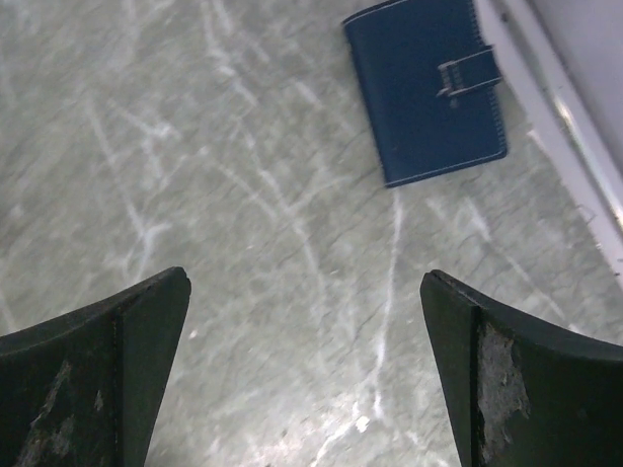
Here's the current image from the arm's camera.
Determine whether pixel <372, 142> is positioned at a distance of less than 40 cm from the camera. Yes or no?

Yes

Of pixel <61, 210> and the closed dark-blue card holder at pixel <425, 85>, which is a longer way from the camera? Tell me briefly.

I'd go with pixel <61, 210>.

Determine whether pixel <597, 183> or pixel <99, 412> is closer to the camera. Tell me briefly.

Pixel <99, 412> is nearer.

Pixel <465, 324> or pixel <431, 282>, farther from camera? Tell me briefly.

Pixel <431, 282> is farther.

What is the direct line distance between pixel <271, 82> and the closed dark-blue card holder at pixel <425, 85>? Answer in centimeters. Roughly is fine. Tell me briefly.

Around 10 cm, point to point.

